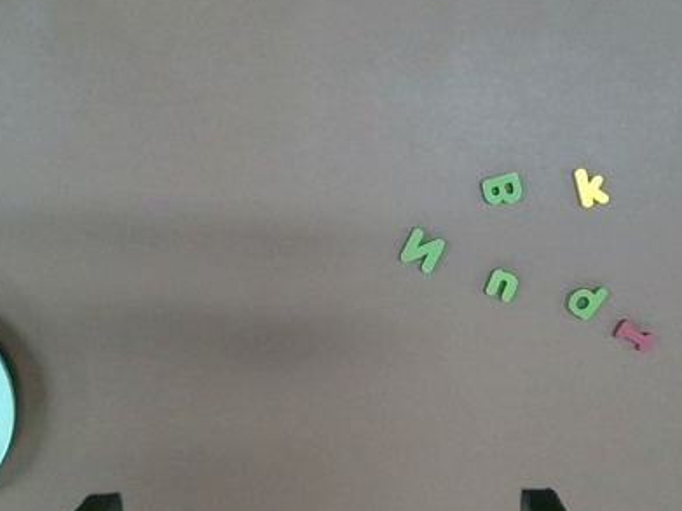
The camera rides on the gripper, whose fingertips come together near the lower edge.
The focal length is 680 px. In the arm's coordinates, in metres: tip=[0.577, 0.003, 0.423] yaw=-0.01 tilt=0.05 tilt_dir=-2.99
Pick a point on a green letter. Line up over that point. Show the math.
Green letter: at (417, 252)
Spot straight below the gripper: (376, 262)
Offset right in the image ~ 0.036 m
Offset up in the image ~ 0.009 m
Image right, in the arm's axes = (cos(yaw), sin(yaw)) = (cos(-0.01), sin(-0.01)) = (1.000, -0.010)
Image up, in the arm's axes = (-sin(yaw), cos(yaw)) = (0.010, 1.000)
Move = offset right * image right + offset up * image up = 0.036 * (1.000, -0.010) + 0.009 * (0.010, 1.000) = (0.036, 0.009) m
New position = tip + move = (0.577, 0.003) + (0.036, 0.009) = (0.613, 0.012) m
Length of the move = sqrt(0.036**2 + 0.009**2) = 0.037 m
Already lined up (within 0.02 m)? 0.037 >= 0.02, so no
